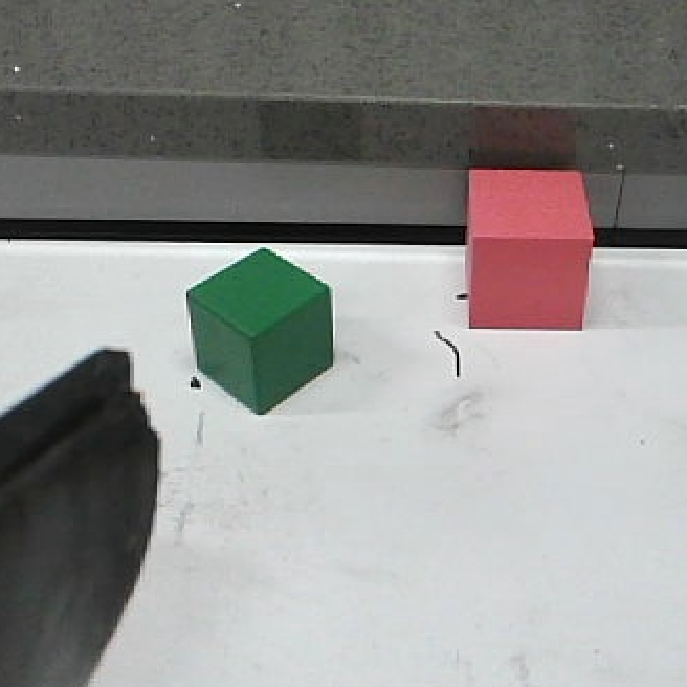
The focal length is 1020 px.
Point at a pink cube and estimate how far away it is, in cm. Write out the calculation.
Pixel: (530, 231)
Edges: (529, 170), (529, 327)
Span in the image = 327 − 170 = 157 px
True span ≈ 8.2 cm
Distance = focal length × true span ÷ span in the image = 1020 × 8.2 ÷ 157 = 53.3 cm
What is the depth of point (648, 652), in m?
0.386
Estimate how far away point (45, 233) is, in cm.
58.9
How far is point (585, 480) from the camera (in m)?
0.452
